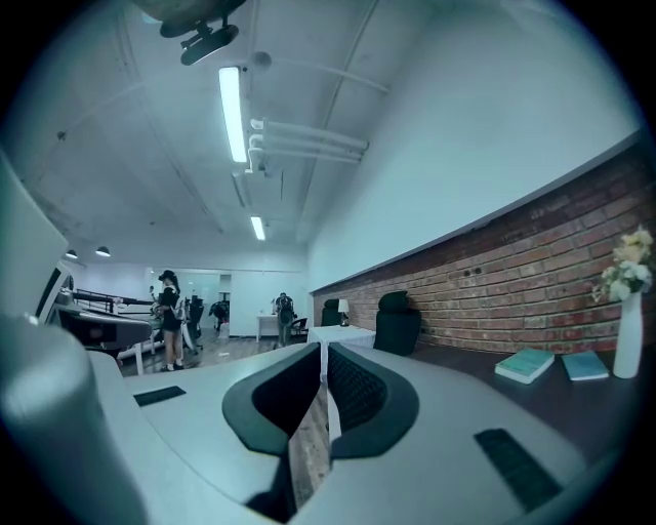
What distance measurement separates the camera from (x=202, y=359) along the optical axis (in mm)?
1533

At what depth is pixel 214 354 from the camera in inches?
69.52
